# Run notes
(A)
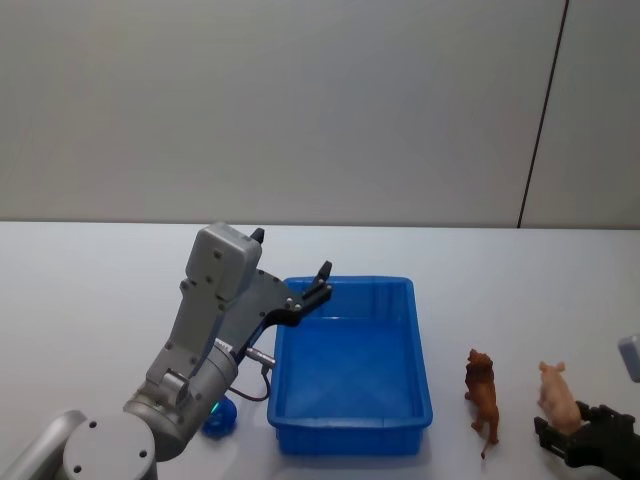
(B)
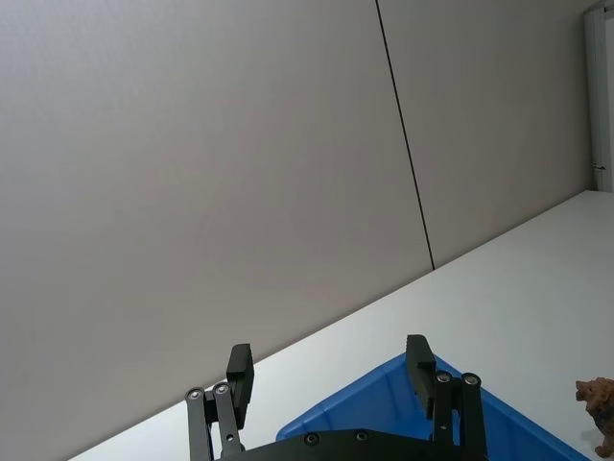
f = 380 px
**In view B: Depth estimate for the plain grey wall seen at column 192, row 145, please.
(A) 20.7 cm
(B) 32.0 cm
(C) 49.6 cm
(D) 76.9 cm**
C

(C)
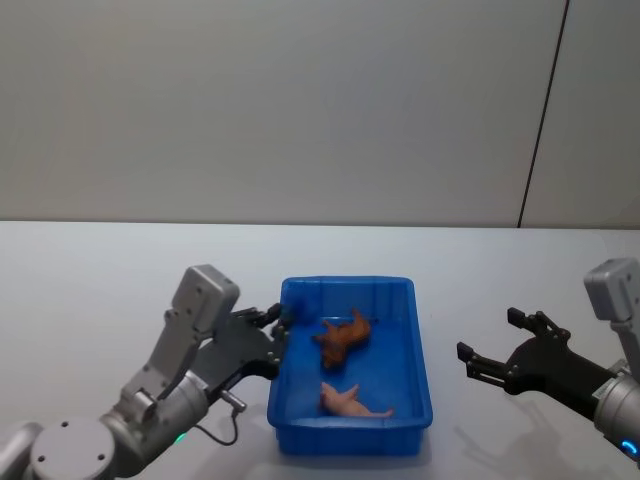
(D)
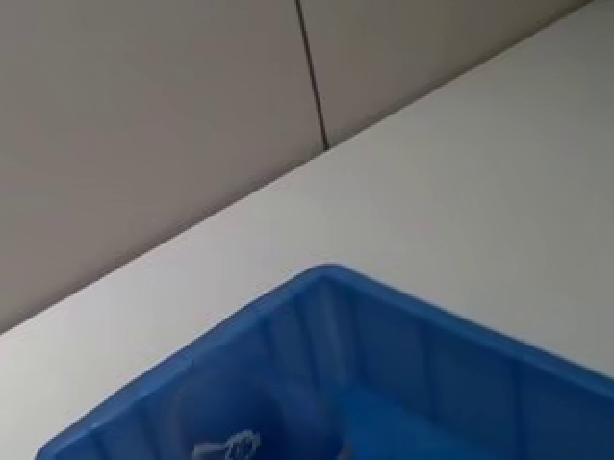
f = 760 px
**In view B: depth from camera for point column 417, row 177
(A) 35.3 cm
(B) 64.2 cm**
B

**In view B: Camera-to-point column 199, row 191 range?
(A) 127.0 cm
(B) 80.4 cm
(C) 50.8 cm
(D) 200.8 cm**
C

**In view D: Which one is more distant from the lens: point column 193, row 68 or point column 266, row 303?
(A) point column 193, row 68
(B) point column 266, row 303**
A

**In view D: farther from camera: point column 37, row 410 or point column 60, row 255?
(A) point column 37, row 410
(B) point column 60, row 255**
B

